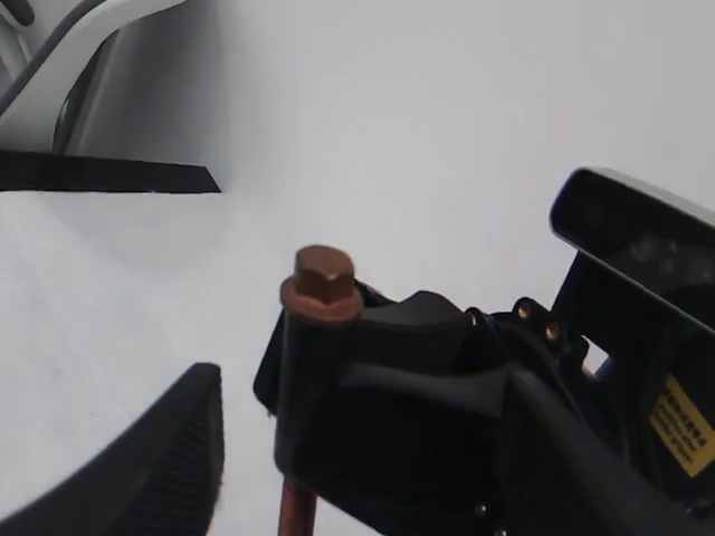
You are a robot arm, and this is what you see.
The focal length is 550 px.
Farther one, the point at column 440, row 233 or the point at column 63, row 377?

The point at column 440, row 233

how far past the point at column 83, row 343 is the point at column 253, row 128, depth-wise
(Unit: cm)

~20.8cm

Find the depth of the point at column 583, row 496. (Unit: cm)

~8.2cm

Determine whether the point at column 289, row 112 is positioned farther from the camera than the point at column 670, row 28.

Yes

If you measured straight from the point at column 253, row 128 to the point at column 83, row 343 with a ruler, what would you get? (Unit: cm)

~32.4cm

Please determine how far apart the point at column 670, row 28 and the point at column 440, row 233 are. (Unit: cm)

~26.8cm

